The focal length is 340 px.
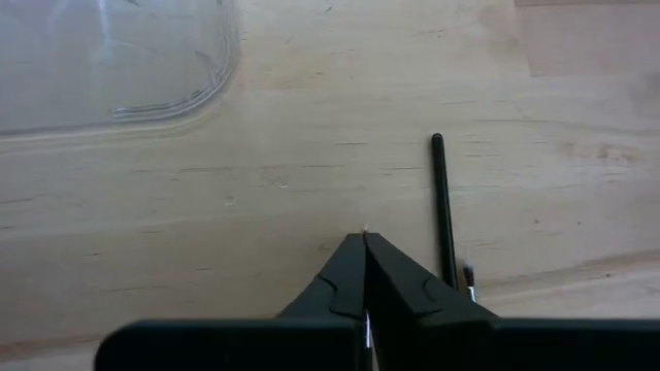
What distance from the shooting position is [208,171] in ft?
0.351

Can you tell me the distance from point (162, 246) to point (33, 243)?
0.037 m

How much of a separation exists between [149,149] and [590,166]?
154 mm

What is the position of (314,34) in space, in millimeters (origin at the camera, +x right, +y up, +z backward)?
(-7, 55, -119)

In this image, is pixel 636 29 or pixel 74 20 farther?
pixel 636 29

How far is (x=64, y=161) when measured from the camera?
0.340ft

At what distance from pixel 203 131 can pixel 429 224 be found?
0.081 meters

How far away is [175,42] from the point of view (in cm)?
11.3

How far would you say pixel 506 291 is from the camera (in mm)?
110

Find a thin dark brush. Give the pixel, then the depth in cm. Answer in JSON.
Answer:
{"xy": [443, 206], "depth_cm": 11.2}

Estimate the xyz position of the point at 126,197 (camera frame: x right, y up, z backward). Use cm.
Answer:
(-6.4, -0.3, -10.3)

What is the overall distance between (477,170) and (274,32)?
0.086m

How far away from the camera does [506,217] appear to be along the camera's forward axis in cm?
11.4

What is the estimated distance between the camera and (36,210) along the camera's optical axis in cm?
10.0

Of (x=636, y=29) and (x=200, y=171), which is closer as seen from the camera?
(x=200, y=171)

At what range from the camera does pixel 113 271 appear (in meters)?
0.100

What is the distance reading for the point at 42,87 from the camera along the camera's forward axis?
0.107 m

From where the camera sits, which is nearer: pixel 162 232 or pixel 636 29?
pixel 162 232
